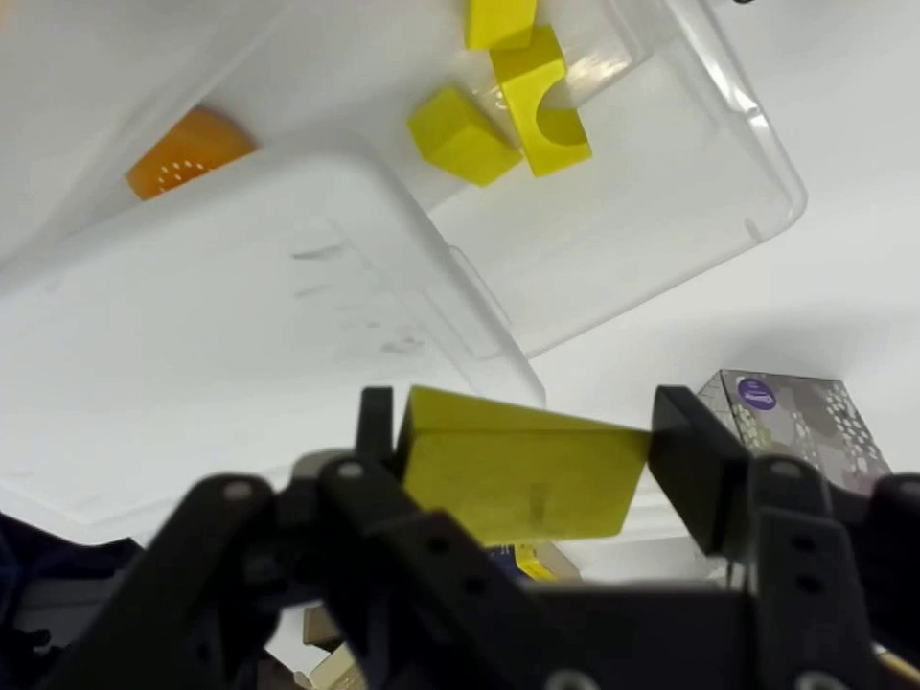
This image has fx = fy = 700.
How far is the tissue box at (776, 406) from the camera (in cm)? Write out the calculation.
Actual size ≈ 13.8 cm
Endpoints: (711, 378), (881, 451)
Size in the image = sqrt((881 - 711)^2 + (451 - 378)^2) = 185 px
Distance = focal length * actual size / size in the image = 700 * 13.8 / 185 = 52.2 cm
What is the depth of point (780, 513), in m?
0.102
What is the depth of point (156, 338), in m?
0.302
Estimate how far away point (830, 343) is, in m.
0.538
